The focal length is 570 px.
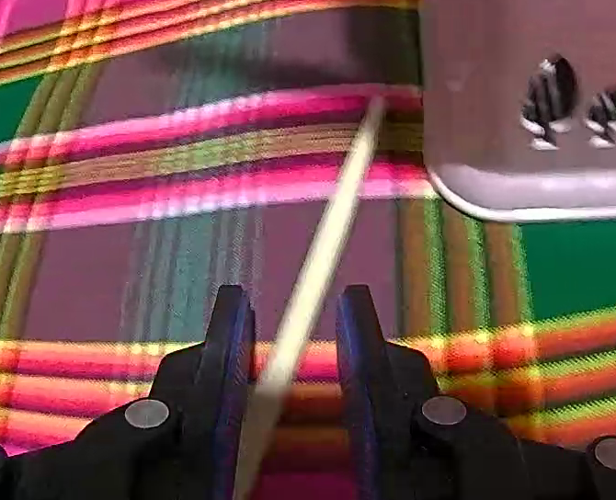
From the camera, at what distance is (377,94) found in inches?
6.27

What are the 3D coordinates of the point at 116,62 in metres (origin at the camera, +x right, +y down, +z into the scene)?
(-0.072, -0.068, 0.194)

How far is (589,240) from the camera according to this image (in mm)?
126

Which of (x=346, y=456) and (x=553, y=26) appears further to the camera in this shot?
(x=346, y=456)

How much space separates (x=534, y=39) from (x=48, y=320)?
14.1 cm

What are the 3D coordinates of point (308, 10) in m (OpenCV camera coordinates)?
(0.000, -0.082, 0.182)

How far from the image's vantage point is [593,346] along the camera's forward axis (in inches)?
4.51

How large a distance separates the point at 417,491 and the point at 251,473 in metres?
0.054

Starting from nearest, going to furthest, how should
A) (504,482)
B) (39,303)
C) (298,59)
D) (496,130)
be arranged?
(504,482) < (496,130) < (39,303) < (298,59)

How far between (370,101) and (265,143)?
3.3 centimetres

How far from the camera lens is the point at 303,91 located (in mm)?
165

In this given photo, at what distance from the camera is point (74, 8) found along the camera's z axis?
0.220m

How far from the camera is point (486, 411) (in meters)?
0.115

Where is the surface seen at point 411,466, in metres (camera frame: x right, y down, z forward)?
(0.015, 0.032, 0.077)

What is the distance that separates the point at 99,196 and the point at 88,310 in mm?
38

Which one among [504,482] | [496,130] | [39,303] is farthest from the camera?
[39,303]

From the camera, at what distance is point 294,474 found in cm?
11.7

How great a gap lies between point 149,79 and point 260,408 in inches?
4.79

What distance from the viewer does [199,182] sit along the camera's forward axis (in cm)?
15.9

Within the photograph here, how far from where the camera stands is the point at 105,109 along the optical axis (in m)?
0.183

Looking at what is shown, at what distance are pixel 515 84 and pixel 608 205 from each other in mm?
47

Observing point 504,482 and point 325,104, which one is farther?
point 325,104

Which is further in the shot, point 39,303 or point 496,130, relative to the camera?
point 39,303
